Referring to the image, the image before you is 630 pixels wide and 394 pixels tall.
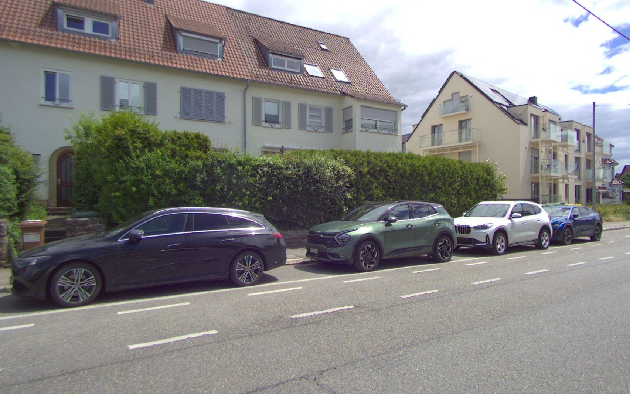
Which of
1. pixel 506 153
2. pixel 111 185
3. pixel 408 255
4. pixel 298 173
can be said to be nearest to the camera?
pixel 111 185

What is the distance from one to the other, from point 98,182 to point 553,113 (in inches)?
1501

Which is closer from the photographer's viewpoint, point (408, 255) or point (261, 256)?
point (261, 256)

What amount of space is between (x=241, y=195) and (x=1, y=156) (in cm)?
611

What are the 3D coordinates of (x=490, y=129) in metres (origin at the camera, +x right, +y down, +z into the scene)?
(14.74, -5.51, 31.02)

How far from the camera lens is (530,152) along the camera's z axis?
3147cm

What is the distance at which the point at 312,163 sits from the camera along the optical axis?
1179 cm

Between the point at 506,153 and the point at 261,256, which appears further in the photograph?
the point at 506,153

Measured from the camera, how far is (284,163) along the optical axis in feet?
37.4

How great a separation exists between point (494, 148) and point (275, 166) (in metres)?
25.5

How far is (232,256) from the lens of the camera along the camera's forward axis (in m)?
6.74

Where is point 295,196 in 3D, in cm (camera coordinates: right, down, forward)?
(-64, -3, 1162)

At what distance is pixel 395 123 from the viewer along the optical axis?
2323 cm

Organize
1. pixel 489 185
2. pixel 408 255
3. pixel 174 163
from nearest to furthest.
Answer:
pixel 174 163 → pixel 408 255 → pixel 489 185

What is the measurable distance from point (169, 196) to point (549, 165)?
3243 cm

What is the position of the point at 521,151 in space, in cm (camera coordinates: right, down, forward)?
(1680, -356, 2998)

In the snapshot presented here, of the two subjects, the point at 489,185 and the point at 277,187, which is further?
the point at 489,185

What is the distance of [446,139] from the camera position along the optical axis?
34.2 meters

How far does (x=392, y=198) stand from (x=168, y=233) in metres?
9.21

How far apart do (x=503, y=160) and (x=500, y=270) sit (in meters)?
25.0

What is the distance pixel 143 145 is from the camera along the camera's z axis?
31.8 ft

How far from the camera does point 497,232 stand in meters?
11.4

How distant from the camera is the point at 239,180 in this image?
34.9 ft
